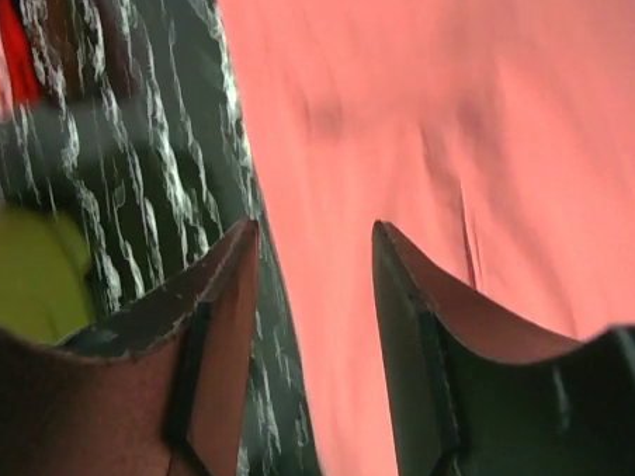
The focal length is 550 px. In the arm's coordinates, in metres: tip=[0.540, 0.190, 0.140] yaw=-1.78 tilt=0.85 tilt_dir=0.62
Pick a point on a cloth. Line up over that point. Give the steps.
Cloth: at (469, 13)
Going straight down, the gripper lands at: (502, 128)
Gap right in the picture ≈ -0.019 m
Gap up in the picture ≈ 0.049 m
Picture right, in the arm's axes = (cos(yaw), sin(yaw)) = (cos(-1.78), sin(-1.78)) = (-0.208, -0.978)
Picture up, in the arm's axes = (-sin(yaw), cos(yaw)) = (0.978, -0.208)
Move = gap right × picture right + gap up × picture up = -0.019 × (-0.208, -0.978) + 0.049 × (0.978, -0.208) = (0.052, 0.008) m
Target = tip + move = (0.540, 0.190) + (0.052, 0.008) = (0.592, 0.198) m
Length of the move = √(0.052² + 0.008²) = 0.053 m
Lined up already (within 0.02 m)? 0.053 ≥ 0.02, so no
